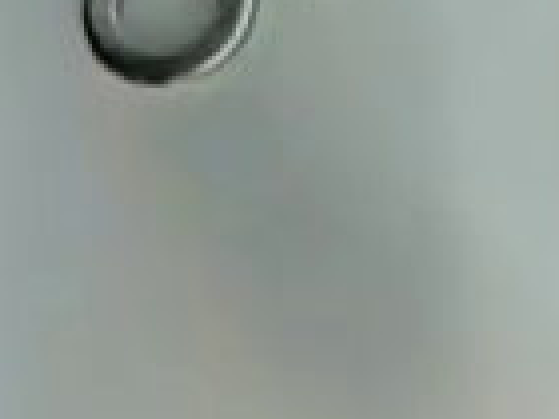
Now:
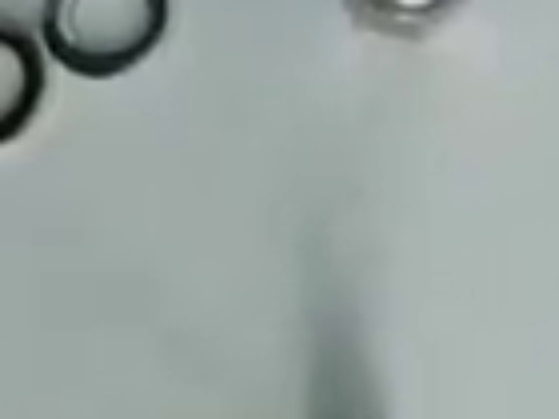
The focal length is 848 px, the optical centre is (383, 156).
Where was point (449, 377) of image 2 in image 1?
out of view
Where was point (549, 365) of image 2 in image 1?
out of view
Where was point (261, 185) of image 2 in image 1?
[541, 86]
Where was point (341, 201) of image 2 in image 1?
out of view
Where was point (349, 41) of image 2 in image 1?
out of view
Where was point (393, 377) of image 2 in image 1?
out of view
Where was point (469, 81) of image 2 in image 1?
out of view
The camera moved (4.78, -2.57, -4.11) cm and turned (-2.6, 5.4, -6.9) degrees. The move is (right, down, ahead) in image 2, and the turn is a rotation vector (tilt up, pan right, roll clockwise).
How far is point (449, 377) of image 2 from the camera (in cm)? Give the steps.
In image 1: out of view, so can't triangulate
Estimated depth ≈ 20.3 cm
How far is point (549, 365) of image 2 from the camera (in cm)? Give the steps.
In image 1: out of view, so can't triangulate
Estimated depth ≈ 20.7 cm
